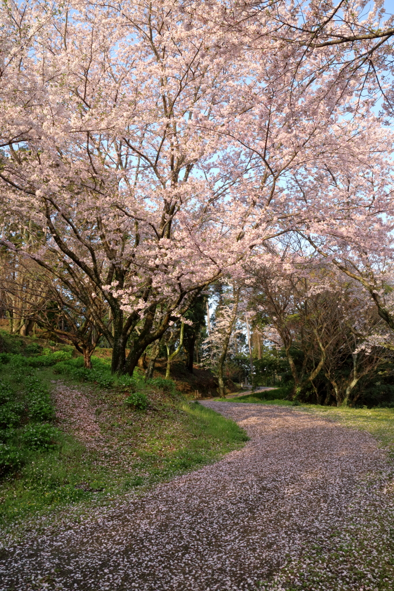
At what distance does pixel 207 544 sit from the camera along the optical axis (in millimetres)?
4695

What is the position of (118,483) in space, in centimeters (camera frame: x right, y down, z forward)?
(-149, 357, 705)

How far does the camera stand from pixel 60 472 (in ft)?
22.1

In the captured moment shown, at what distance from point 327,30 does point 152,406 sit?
9974 millimetres

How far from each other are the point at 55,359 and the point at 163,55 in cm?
1234

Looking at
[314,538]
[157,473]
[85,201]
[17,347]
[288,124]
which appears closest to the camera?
[314,538]

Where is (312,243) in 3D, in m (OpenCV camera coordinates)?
(3.32, -1.50, 10.69)

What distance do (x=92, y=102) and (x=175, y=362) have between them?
2306 centimetres

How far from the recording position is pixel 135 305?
40.5ft

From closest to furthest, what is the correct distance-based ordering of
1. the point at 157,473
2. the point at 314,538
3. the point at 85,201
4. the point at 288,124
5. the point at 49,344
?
the point at 314,538, the point at 157,473, the point at 288,124, the point at 85,201, the point at 49,344

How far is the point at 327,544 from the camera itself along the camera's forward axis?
15.0ft

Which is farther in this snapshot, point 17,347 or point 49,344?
point 49,344

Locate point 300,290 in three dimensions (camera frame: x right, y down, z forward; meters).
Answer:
(6.30, -0.30, 22.52)

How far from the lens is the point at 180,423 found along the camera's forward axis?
1103cm

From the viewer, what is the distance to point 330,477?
7324mm

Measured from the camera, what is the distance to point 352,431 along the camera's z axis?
12289 mm

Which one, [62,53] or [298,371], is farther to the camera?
[298,371]

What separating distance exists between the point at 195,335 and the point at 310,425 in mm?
20073

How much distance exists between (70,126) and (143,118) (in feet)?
7.15

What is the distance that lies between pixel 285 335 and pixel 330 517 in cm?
1730

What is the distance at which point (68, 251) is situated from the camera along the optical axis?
11484mm

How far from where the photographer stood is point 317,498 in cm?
619
